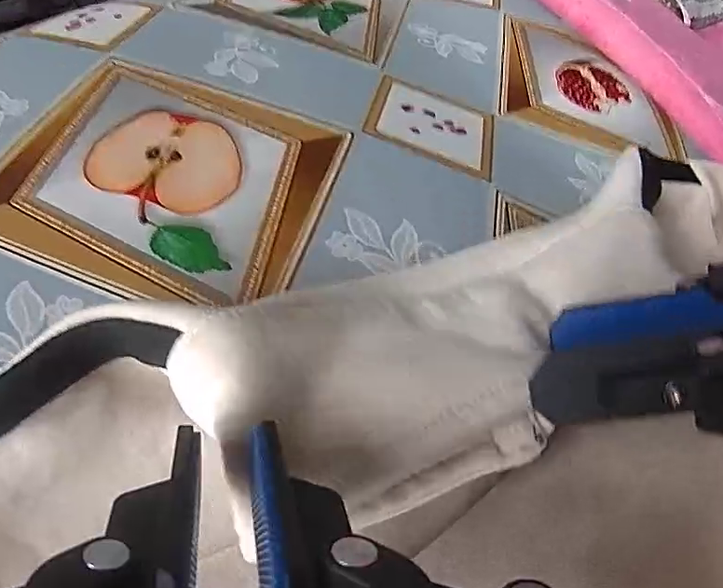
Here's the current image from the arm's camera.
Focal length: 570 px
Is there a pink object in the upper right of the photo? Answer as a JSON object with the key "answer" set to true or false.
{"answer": true}

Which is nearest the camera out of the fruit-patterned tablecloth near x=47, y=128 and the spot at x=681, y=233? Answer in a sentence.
Looking at the fruit-patterned tablecloth near x=47, y=128 and the spot at x=681, y=233, what sits nearer the lens is the fruit-patterned tablecloth near x=47, y=128.

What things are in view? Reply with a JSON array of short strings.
["cream fabric item with dark trim", "patterned table covering", "black and blue gripper jaws", "pink object"]

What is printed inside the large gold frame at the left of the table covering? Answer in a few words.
A halved apple with a green leaf

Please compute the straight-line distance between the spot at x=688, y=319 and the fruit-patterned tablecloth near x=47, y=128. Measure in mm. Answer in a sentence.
In the real scene, the spot at x=688, y=319 and the fruit-patterned tablecloth near x=47, y=128 are separated by 262 millimeters, point to point.

